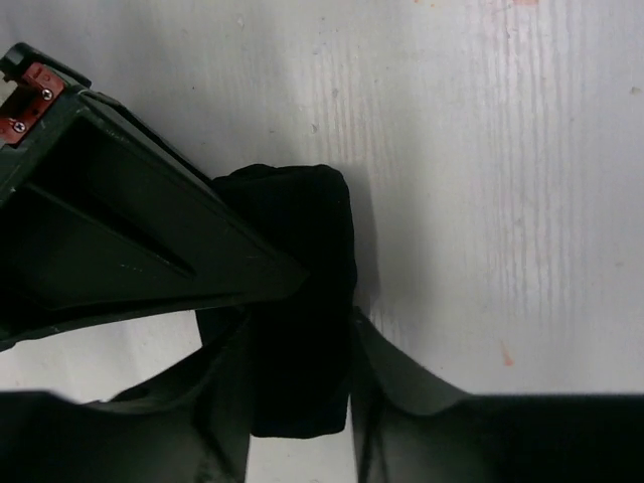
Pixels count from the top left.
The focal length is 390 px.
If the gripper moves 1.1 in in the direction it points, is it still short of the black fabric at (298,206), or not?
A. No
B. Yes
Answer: A.
